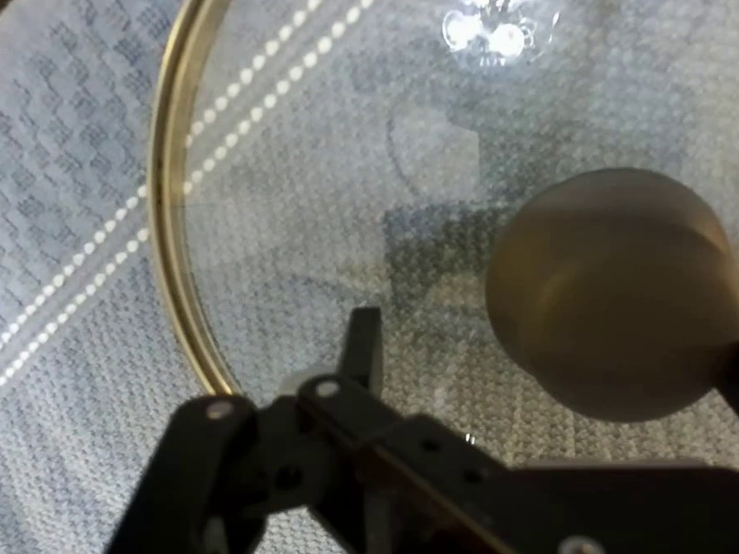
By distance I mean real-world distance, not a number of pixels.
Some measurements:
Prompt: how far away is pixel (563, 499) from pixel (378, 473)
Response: 28 mm

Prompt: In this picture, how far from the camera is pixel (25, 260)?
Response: 212 mm

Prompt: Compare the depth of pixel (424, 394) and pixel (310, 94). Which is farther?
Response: pixel (424, 394)

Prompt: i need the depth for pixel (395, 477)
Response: 89 mm

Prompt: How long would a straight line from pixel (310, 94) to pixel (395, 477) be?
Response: 123 mm

